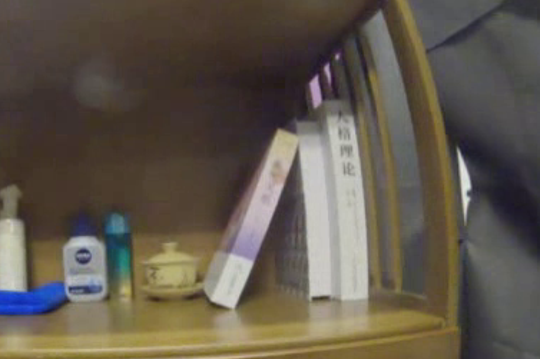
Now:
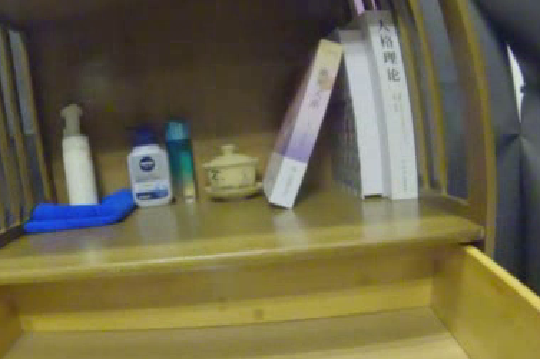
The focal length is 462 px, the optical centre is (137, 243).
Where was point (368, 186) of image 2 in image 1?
[316, 287]
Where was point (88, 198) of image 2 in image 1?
[16, 285]
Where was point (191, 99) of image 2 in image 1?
[136, 192]
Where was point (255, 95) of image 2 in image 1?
[202, 192]
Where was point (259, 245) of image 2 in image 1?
[198, 340]
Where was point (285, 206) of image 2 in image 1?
[227, 306]
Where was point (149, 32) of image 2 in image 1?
[100, 116]
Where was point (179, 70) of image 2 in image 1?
[125, 159]
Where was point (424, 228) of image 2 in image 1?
[376, 323]
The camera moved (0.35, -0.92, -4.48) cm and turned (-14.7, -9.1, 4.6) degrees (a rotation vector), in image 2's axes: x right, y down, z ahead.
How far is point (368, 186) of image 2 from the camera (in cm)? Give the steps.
Same point in image 1: (316, 287)
Lens distortion: too large to triangulate
Depth by eye ≈ 52.0 cm
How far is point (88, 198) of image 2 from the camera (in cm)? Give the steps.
Same point in image 1: (16, 285)
Lens distortion: too large to triangulate
Depth by eye ≈ 70.5 cm
